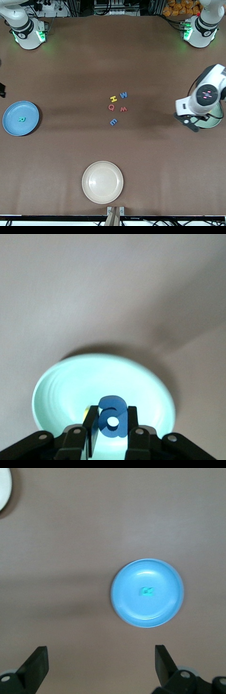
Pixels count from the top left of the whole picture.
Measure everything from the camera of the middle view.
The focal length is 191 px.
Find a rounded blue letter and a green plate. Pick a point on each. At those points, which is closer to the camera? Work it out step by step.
Rounded blue letter: pixel (112, 416), depth ≈ 14.9 cm
Green plate: pixel (60, 388), depth ≈ 27.7 cm
Depths: 14.9 < 27.7
Answer: rounded blue letter
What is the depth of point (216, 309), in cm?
21.9
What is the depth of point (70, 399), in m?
0.286
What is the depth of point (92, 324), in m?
0.238
